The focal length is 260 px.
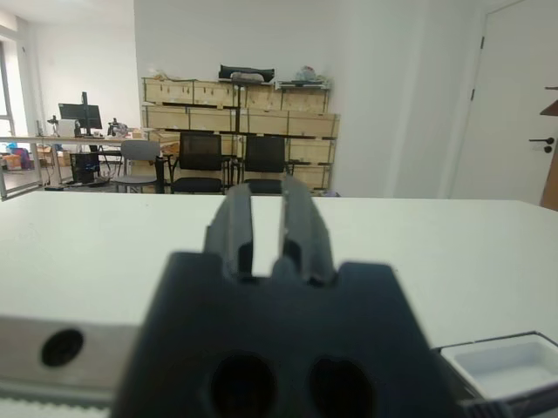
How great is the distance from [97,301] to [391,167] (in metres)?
2.92

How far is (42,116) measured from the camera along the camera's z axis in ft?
11.37

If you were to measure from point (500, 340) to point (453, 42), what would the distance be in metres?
3.12

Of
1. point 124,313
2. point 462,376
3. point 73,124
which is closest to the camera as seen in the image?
point 462,376

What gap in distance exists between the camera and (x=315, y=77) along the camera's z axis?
2.81 m

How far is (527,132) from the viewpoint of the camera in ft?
6.20

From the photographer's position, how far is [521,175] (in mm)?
1932

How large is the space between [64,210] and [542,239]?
916mm

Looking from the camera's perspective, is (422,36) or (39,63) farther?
(39,63)

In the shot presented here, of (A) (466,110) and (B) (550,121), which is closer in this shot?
(B) (550,121)

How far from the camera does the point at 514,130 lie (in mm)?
1987

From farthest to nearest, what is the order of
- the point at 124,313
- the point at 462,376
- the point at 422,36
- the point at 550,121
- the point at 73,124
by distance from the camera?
1. the point at 73,124
2. the point at 422,36
3. the point at 550,121
4. the point at 124,313
5. the point at 462,376

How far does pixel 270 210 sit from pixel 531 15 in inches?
109.70

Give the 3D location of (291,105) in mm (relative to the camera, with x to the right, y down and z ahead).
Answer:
(300, -1131, 2777)

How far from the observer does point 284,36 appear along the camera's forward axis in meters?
2.74

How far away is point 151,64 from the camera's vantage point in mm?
2699

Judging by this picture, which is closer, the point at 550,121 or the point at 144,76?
the point at 550,121

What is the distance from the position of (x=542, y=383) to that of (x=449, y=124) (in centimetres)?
301.2

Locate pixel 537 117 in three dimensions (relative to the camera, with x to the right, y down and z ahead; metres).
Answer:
(2.001, -0.677, 1.808)

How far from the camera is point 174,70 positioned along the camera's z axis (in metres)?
2.73

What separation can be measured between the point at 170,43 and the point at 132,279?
10.173 feet

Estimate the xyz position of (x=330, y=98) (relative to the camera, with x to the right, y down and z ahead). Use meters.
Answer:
(0.739, -1.232, 2.837)

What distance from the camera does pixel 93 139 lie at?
8.567ft
